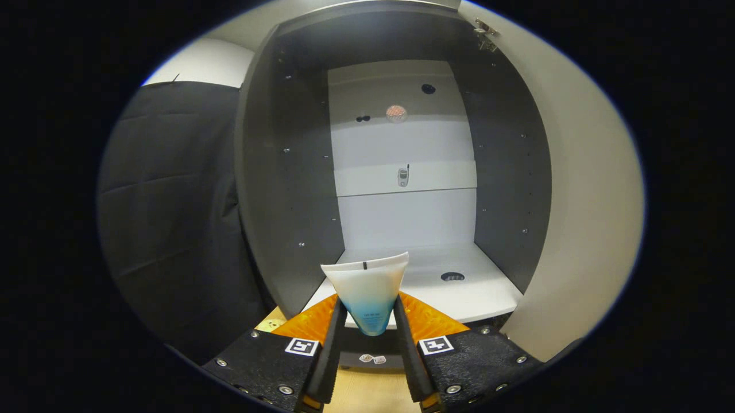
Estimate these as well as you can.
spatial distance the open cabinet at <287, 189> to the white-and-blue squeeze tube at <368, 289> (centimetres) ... 21
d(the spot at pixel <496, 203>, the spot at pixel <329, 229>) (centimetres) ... 36
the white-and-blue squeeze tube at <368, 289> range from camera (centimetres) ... 10
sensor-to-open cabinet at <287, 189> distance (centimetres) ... 25
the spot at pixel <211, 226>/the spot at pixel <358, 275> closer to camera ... spot at pixel <358, 275>
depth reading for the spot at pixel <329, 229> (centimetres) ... 40
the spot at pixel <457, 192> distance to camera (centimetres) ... 42
